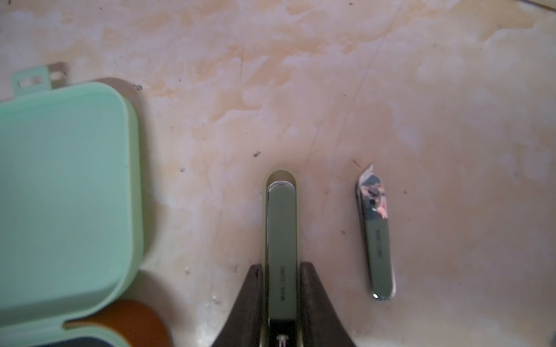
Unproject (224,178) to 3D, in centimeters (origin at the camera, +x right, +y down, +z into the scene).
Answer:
(-2.9, 0.3, 10.7)

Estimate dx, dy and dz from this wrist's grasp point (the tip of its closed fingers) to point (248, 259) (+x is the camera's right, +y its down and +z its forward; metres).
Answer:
(-0.016, -0.008, 0.007)

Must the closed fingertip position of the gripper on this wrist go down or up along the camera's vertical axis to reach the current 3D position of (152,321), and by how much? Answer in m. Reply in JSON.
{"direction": "down", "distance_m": 0.019}

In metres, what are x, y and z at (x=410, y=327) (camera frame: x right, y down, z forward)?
(0.065, 0.071, 0.095)

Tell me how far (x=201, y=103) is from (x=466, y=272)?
161 millimetres

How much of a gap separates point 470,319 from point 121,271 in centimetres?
17.8

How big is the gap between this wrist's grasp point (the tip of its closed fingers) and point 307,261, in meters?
0.02

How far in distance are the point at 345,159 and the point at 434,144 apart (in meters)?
0.05

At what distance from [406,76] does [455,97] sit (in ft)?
0.09

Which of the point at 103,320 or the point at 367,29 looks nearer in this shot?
the point at 103,320

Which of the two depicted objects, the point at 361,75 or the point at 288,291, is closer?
the point at 288,291

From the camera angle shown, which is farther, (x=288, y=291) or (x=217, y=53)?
(x=217, y=53)

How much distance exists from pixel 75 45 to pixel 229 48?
97 mm

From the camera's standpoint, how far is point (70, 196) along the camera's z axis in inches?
4.31

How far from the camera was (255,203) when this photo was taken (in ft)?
0.34

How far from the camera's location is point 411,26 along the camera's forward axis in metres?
0.11

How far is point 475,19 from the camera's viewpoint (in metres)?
0.11

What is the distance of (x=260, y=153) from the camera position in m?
0.11

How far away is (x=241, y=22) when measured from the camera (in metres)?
0.12

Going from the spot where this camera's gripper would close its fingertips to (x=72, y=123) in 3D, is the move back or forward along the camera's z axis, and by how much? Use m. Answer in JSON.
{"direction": "forward", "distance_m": 0.019}

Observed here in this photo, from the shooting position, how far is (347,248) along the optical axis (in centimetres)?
10.0

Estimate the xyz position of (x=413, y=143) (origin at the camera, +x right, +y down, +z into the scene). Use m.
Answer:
(0.072, -0.014, 0.104)

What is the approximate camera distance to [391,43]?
4.32 inches

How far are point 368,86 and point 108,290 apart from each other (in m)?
0.17

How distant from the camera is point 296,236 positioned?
101 mm
